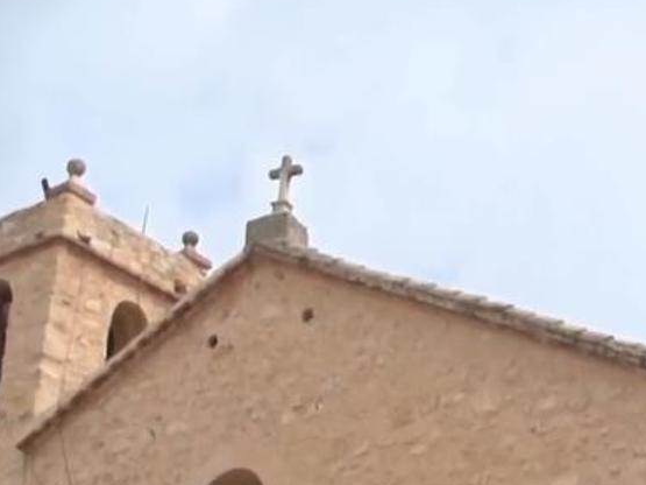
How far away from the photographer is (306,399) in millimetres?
14380

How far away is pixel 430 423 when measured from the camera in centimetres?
1344

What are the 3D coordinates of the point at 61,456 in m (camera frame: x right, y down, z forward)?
(-2.53, 2.06, 15.92)

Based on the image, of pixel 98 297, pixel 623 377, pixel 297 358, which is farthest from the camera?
pixel 98 297

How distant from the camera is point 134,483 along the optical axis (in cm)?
1514

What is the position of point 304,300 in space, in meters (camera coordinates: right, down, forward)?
(-0.17, 0.52, 15.01)

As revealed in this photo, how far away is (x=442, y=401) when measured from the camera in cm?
1345

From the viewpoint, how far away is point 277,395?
14628 millimetres

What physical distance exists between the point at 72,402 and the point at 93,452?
0.57m

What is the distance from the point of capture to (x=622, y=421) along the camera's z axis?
1231 centimetres

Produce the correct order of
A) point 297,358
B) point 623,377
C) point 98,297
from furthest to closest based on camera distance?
point 98,297
point 297,358
point 623,377

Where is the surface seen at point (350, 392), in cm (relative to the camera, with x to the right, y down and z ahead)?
(24, 127, 1409)

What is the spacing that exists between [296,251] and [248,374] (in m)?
1.22

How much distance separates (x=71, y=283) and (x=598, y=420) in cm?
790

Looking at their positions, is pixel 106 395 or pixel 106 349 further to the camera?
pixel 106 349

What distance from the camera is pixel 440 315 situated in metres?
13.9

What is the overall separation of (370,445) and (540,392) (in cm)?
159

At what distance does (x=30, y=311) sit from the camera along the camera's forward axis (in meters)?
18.3

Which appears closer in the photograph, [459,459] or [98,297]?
[459,459]

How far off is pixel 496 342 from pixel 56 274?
6688 mm

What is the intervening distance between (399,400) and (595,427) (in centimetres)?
189

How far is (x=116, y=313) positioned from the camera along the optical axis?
64.3 ft
